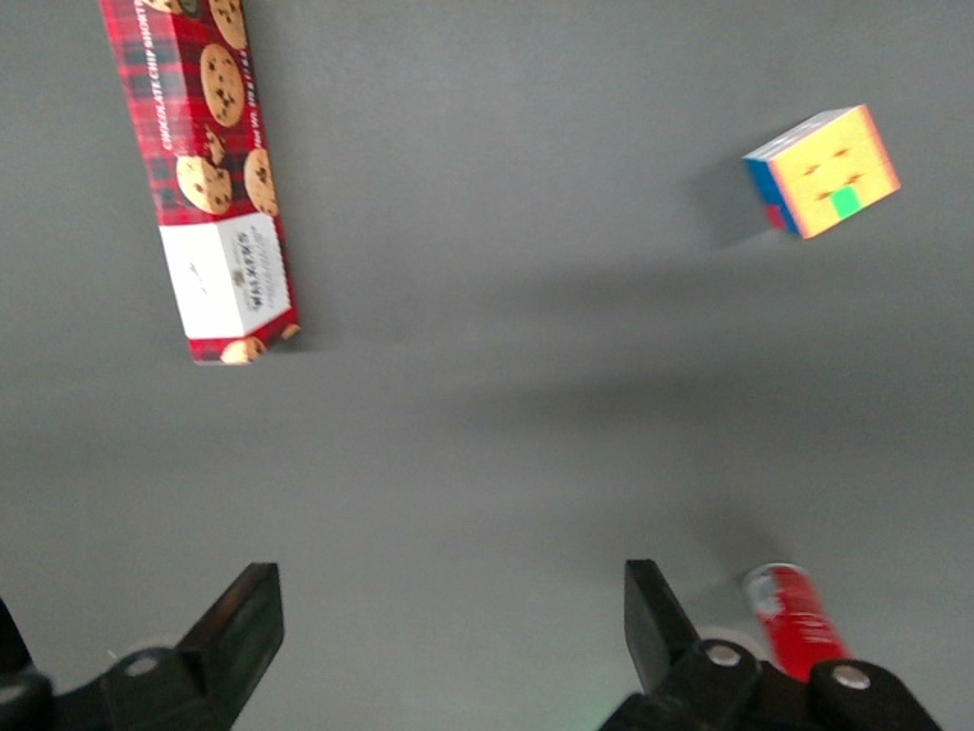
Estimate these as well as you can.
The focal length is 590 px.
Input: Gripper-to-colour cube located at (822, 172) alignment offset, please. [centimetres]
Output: right: 21.4 cm, up: 14.0 cm
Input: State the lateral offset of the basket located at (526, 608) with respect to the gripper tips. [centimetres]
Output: I'd need a view that shows the basket, and this one doesn't.
